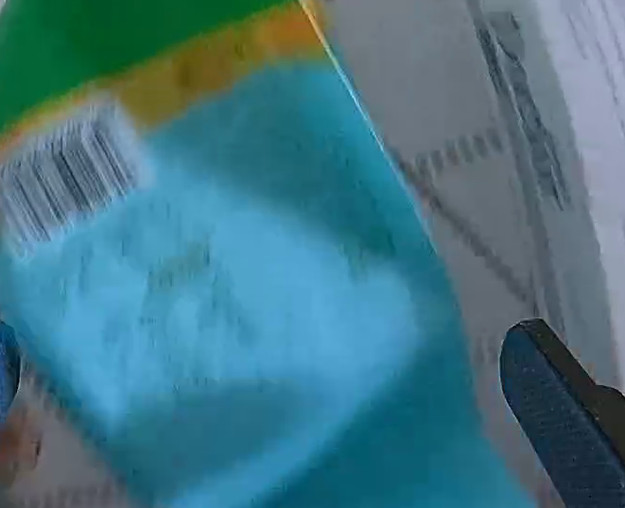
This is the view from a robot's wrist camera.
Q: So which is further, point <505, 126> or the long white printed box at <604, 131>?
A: point <505, 126>
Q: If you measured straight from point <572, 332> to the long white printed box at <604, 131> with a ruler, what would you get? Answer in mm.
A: approximately 56 mm
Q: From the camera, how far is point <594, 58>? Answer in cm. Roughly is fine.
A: approximately 14 cm
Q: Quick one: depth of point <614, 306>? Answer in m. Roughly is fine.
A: approximately 0.14 m
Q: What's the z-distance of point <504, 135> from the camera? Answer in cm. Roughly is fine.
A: approximately 16 cm
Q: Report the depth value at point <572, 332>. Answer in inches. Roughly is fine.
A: approximately 6 in
